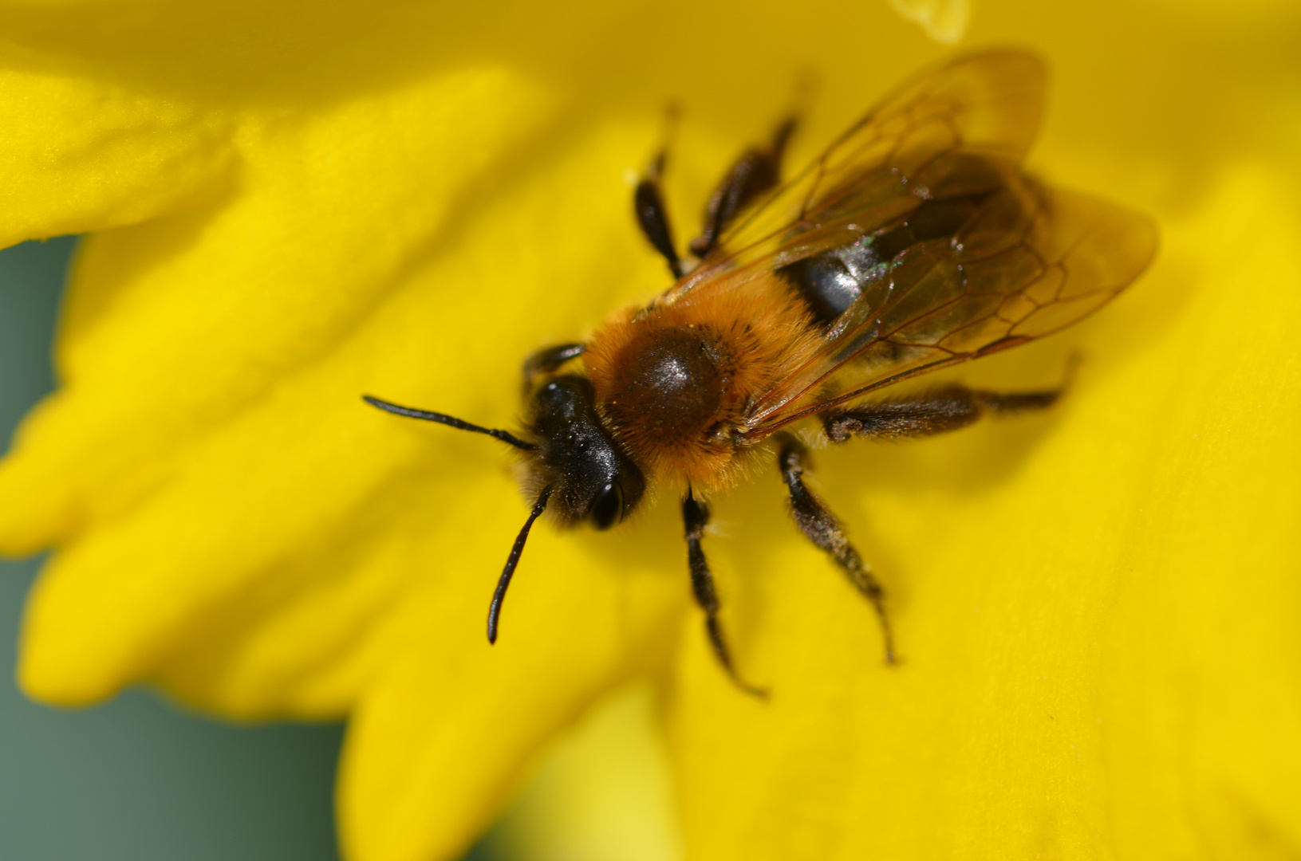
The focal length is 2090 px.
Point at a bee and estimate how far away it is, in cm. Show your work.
Pixel: (821, 317)
Edge pixels: (490, 610), (1036, 181)
Size in pixels = √((1036 − 490)² + (610 − 181)²) = 694 px
Actual size ≈ 1.5 cm
Distance from the camera = focal length × actual size ÷ size in pixels = 2090 × 1.5 ÷ 694 = 4.5 cm
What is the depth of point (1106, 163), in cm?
4.7
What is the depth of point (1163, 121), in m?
0.046
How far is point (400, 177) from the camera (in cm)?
4.3
